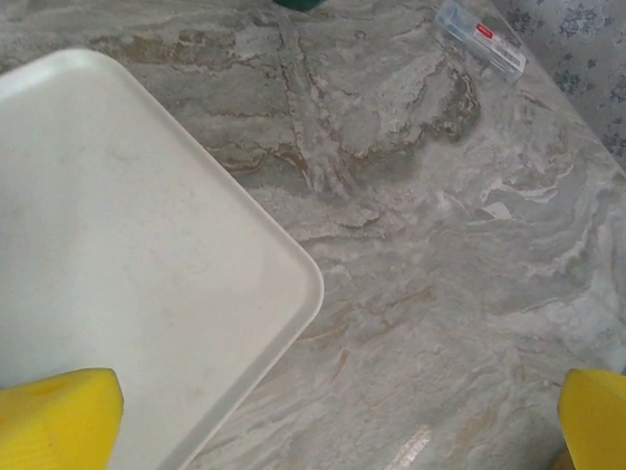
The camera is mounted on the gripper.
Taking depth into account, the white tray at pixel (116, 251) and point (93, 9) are 21 centimeters apart.
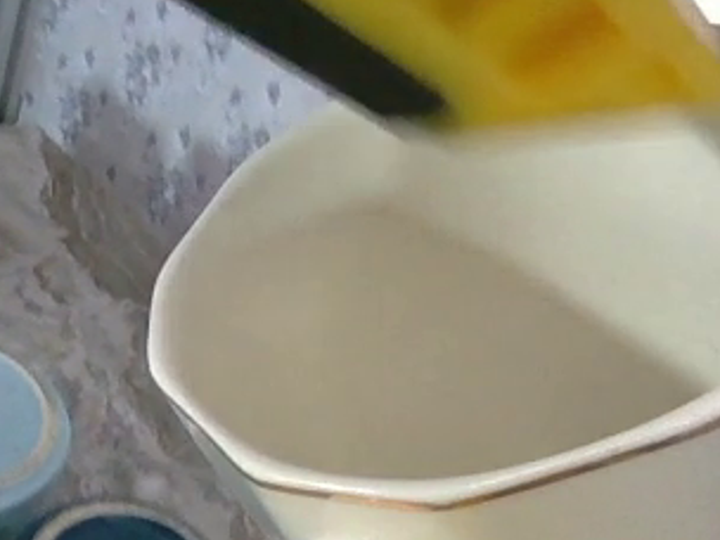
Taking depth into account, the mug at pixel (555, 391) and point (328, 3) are 9 centimeters apart.
